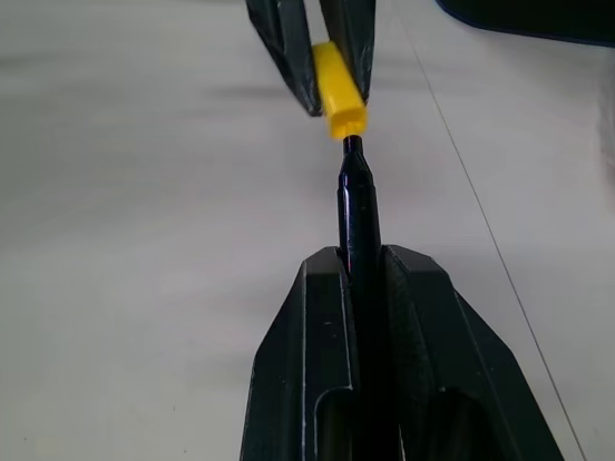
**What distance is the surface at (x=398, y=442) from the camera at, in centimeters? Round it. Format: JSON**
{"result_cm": 7}

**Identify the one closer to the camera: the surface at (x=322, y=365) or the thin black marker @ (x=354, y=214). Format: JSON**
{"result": "surface at (x=322, y=365)"}

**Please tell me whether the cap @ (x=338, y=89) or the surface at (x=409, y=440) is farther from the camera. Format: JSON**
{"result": "cap @ (x=338, y=89)"}

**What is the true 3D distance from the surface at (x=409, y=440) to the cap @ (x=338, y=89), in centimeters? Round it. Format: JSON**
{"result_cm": 9}

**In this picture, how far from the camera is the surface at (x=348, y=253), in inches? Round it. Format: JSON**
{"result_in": 4}

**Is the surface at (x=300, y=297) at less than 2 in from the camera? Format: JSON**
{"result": false}

